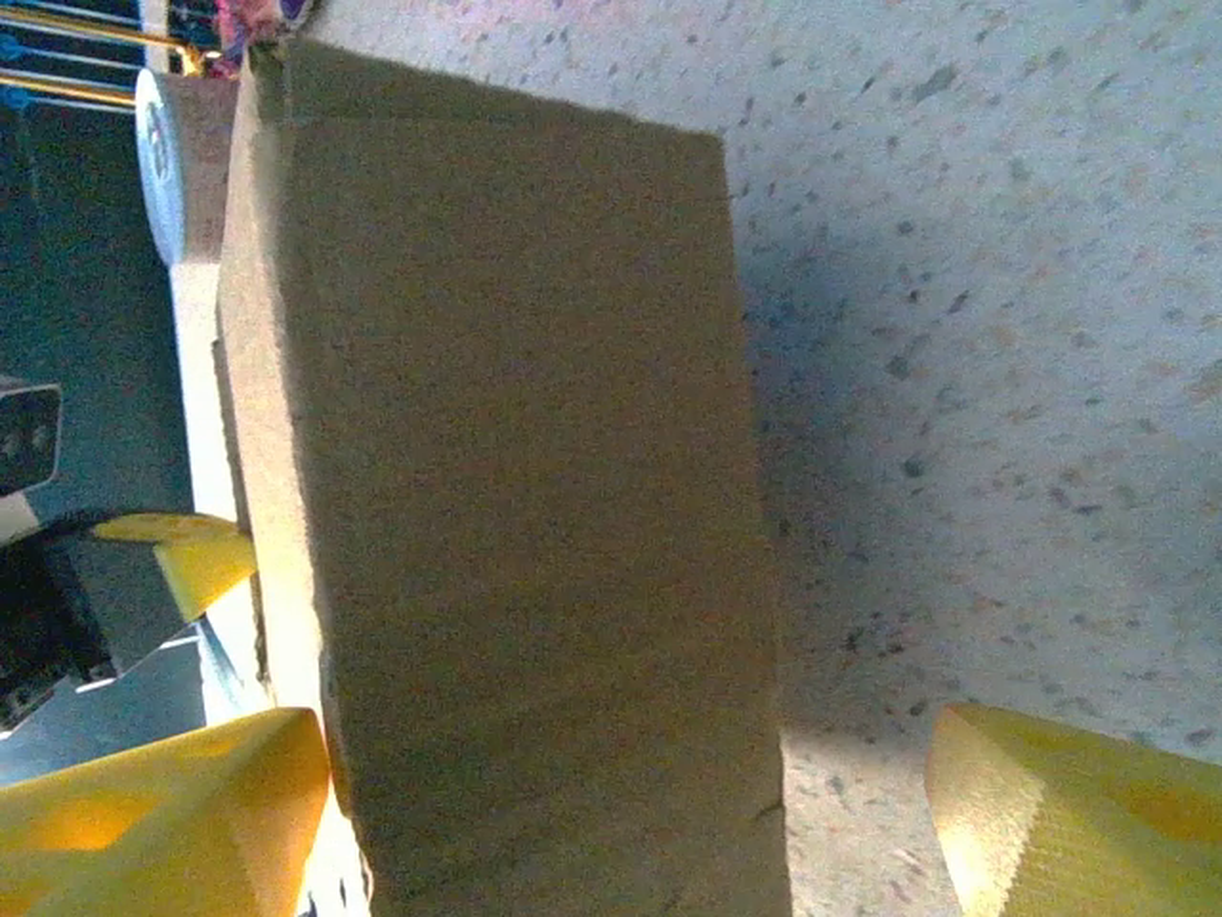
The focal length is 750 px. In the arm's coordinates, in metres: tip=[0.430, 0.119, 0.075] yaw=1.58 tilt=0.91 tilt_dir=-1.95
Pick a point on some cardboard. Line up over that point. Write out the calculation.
Cardboard: at (482, 329)
Going straight down, the gripper lands at: (624, 743)
Error right in the picture ≈ -0.003 m
Error up in the picture ≈ 0.051 m
Picture right, in the arm's axes = (cos(yaw), sin(yaw)) = (cos(1.58), sin(1.58)) = (-0.009, 1.000)
Picture up, in the arm's axes = (-sin(yaw), cos(yaw)) = (-1.000, -0.009)
Move = error right * picture right + error up * picture up = -0.003 * (-0.009, 1.000) + 0.051 * (-1.000, -0.009) = (-0.051, -0.003) m
Goal = tip + move = (0.430, 0.119) + (-0.051, -0.003) = (0.379, 0.116) m
Length of the move = sqrt((-0.051)^2 + (-0.003)^2) = 0.051 m
Lined up already (within 0.02 m)? 0.051 >= 0.02, so no
